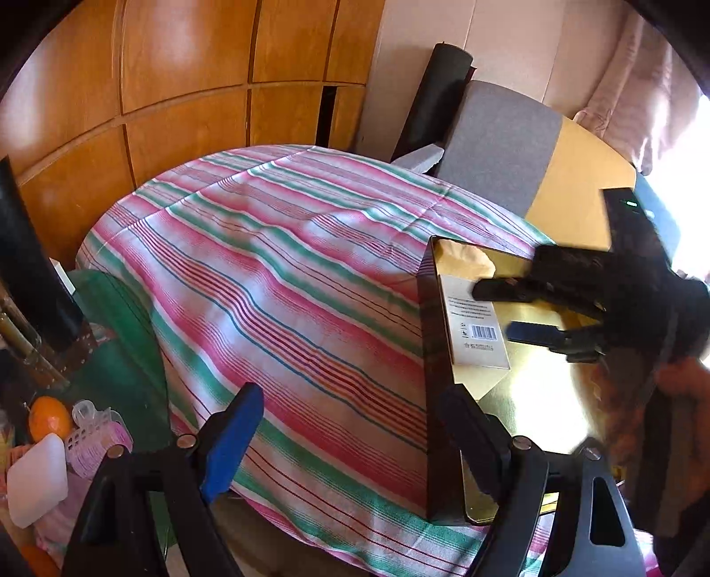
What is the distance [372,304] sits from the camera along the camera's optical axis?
0.901 feet

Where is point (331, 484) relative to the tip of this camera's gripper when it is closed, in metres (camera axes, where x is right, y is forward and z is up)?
(-0.014, 0.029, -0.085)

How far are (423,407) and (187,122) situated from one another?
749 mm

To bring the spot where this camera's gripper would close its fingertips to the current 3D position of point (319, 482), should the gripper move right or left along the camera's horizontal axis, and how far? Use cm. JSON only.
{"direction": "left", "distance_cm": 2.2}

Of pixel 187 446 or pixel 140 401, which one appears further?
pixel 140 401

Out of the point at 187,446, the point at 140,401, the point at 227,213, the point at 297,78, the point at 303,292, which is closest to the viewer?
the point at 187,446

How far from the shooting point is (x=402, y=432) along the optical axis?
191mm

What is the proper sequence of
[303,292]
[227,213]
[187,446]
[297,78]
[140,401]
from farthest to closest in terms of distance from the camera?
1. [297,78]
2. [227,213]
3. [303,292]
4. [140,401]
5. [187,446]

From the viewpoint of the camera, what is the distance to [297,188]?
0.423 meters

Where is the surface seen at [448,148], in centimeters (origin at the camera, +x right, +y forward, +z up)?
(35.9, 84.7, 60.9)

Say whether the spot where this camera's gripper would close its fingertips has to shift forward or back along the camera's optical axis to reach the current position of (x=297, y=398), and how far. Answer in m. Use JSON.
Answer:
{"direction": "forward", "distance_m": 0.067}

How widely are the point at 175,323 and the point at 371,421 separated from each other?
192mm

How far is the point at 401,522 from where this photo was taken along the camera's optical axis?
0.473 feet

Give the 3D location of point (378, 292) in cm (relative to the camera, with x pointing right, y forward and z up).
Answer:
(2.7, 28.8, 1.9)

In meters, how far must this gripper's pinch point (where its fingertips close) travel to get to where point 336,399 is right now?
0.080

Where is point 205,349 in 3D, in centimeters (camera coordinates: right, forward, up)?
(-12.1, 19.9, -3.2)

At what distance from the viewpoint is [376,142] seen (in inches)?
47.65

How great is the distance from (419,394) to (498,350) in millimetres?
75

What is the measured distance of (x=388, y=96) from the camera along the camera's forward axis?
3.350ft

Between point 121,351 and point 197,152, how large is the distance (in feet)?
1.953

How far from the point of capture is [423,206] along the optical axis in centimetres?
44.1

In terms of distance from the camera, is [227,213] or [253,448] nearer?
[253,448]

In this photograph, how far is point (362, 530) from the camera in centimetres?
14.0

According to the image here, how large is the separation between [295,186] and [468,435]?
45.0 centimetres

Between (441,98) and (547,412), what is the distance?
3.654ft

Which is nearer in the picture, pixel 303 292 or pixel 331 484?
pixel 331 484

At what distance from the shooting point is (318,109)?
2.812 ft
